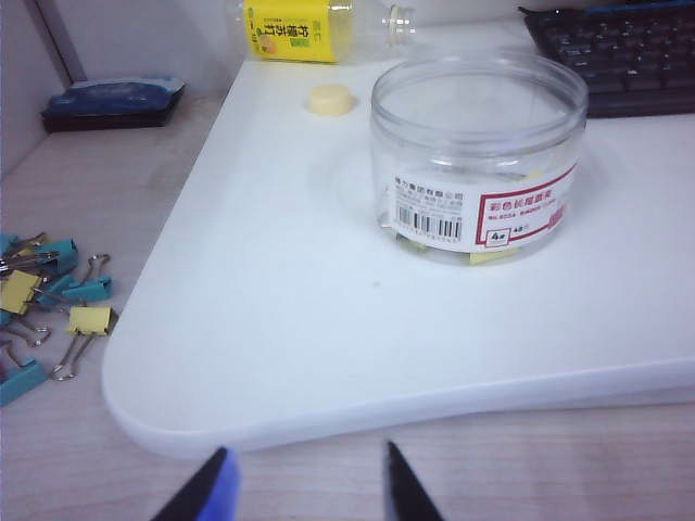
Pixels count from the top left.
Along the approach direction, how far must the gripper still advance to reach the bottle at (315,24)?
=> 40.6 cm
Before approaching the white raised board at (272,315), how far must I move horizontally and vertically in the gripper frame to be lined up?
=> left by 3.0 cm, down by 4.9 cm
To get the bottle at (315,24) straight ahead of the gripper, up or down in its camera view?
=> up
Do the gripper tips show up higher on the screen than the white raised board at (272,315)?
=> no
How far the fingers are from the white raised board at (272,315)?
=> 13.1 cm
